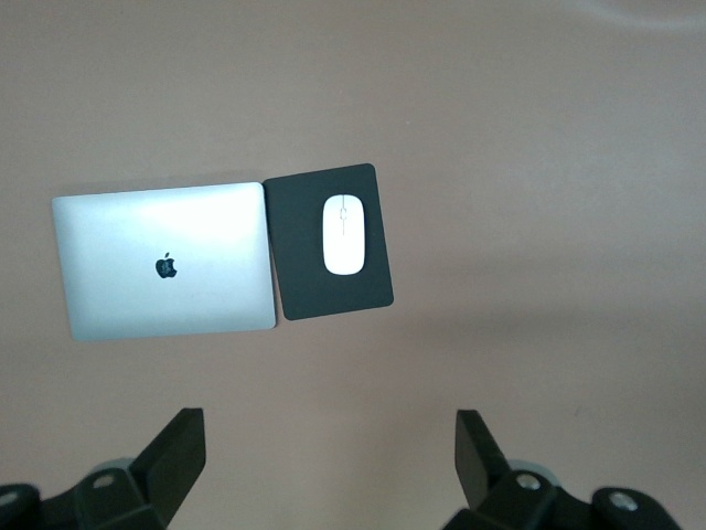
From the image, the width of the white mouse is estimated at 2 inches.
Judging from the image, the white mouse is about 4 inches long.
